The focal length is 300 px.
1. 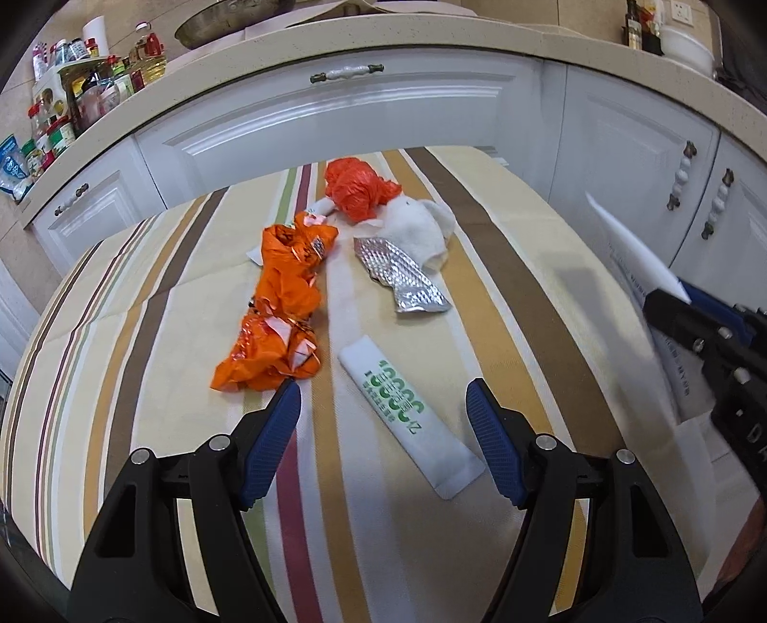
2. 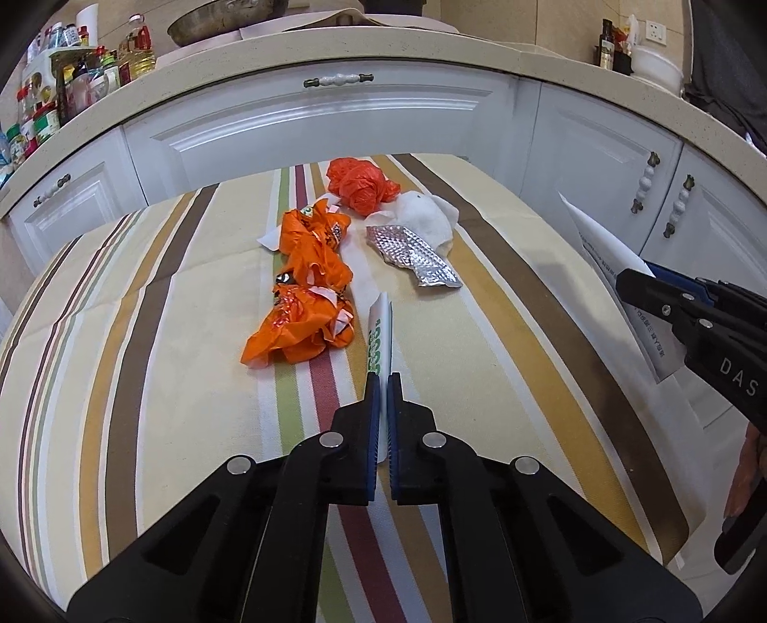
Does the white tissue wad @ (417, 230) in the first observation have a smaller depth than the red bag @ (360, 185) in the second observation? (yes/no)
Yes
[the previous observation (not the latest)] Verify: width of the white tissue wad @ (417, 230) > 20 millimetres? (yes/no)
Yes
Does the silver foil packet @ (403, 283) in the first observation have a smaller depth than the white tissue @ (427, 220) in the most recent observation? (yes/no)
Yes
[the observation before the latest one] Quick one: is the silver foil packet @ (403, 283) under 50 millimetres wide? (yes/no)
Yes
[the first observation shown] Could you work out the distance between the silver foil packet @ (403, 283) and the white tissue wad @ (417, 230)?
About 38 millimetres
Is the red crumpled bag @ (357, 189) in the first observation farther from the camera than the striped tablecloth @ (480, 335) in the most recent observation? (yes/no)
Yes
